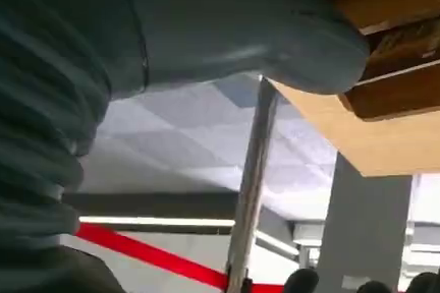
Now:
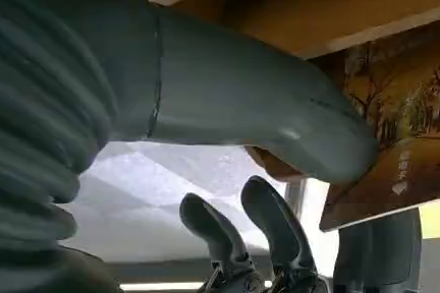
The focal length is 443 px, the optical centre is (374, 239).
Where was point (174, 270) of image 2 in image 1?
[128, 201]
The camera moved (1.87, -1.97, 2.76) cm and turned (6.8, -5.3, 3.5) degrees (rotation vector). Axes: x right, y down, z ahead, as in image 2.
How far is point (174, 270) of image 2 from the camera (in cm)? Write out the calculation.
Same point in image 1: (128, 201)
Lens distortion: small
Corrected for the turn = (128, 201) rotated by (-6.8, 5.3, -3.5) degrees = (179, 267)
Disparity in x = 179 - 174 = 5 px, too small to triangulate
Estimated depth ~ 346.0 cm
